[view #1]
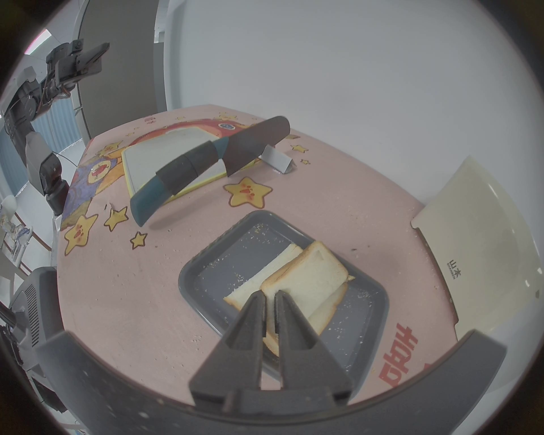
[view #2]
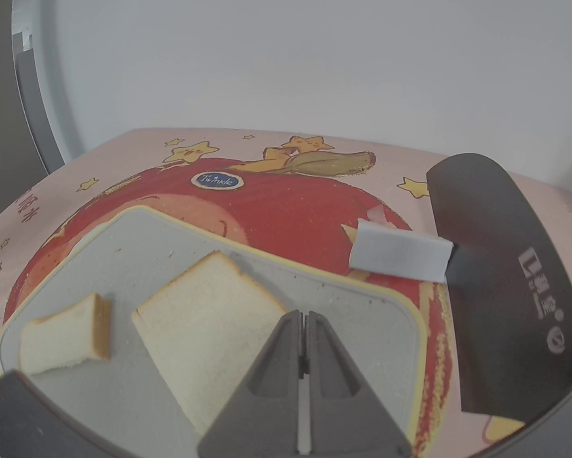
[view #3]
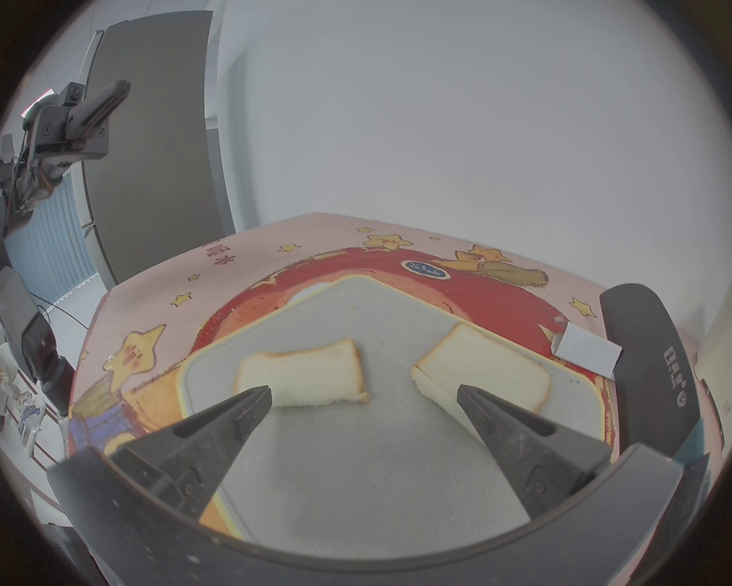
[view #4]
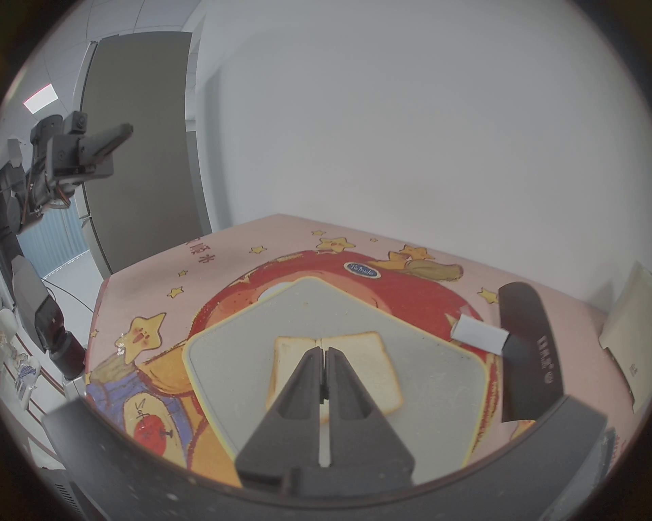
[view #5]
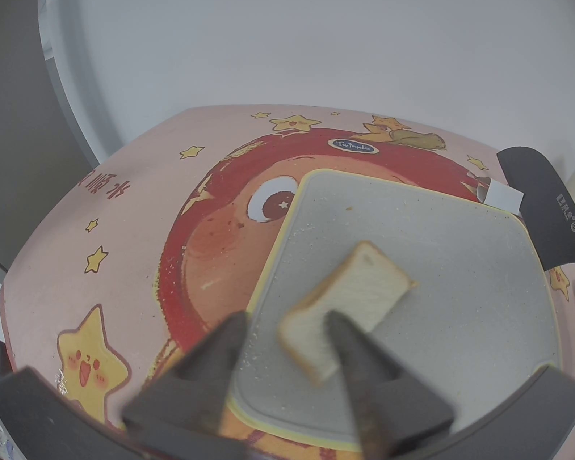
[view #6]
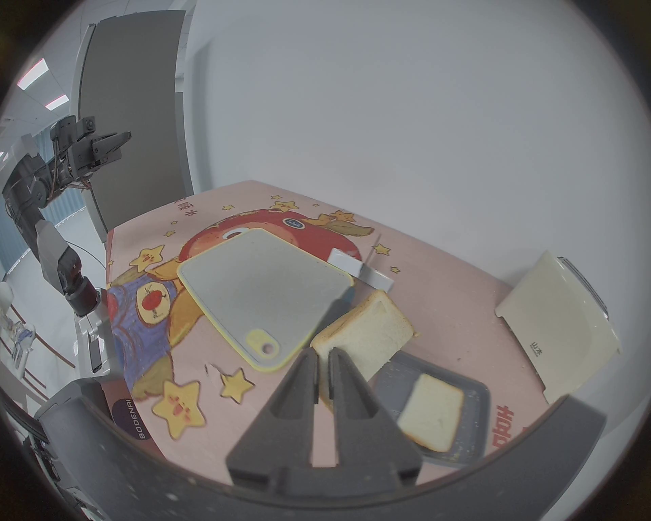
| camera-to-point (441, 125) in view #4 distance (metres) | 0.253 |
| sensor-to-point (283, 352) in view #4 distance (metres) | 0.146 |
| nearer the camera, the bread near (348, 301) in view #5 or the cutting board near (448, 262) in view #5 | bread |
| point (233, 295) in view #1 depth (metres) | 0.097 |
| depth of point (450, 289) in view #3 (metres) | 0.206 |
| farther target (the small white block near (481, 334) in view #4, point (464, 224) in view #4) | point (464, 224) in view #4 |
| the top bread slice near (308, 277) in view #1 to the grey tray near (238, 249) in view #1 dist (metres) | 0.065 |
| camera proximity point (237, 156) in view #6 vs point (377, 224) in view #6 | point (377, 224) in view #6 |
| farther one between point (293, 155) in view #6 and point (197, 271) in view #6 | point (293, 155) in view #6 |
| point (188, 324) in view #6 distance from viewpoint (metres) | 0.188 |
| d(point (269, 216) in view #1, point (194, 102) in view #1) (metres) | 1.008 |
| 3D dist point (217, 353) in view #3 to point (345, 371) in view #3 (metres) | 0.103 |
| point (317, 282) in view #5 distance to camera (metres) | 0.109 |
